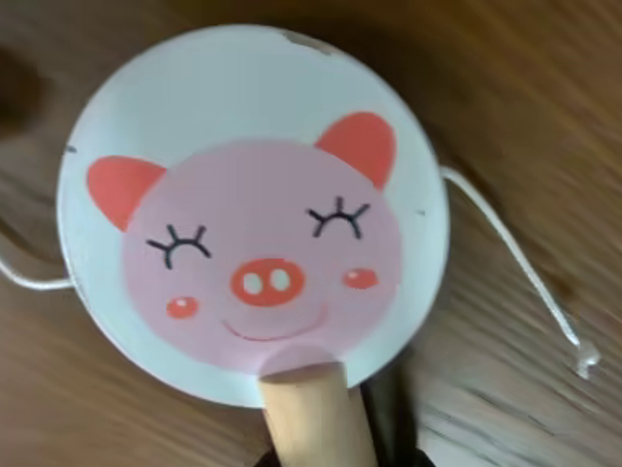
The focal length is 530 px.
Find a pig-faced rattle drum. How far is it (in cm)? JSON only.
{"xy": [252, 201], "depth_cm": 6.2}
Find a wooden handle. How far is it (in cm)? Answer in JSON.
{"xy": [317, 422], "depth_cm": 7.5}
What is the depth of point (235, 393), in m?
0.073
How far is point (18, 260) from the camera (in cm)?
7.7
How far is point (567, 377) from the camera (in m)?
0.091
